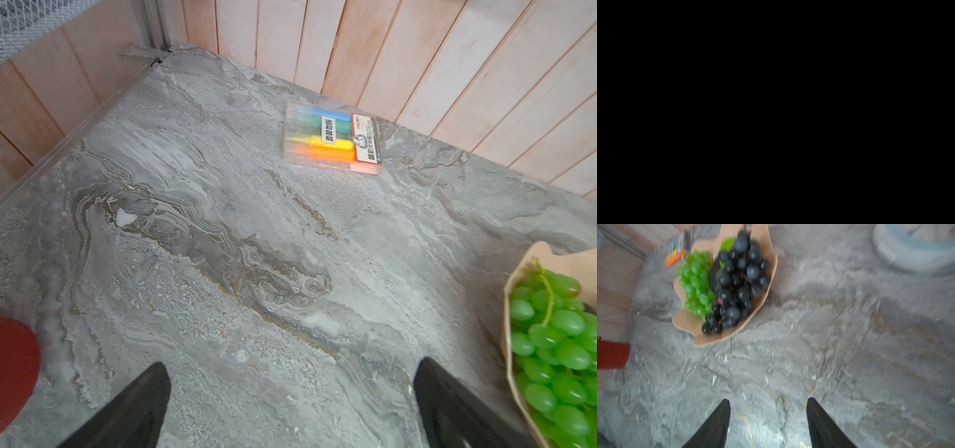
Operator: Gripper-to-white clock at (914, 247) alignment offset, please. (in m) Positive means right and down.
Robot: [0.178, -0.108]
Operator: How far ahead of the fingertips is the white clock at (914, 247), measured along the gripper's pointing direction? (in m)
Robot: 0.121
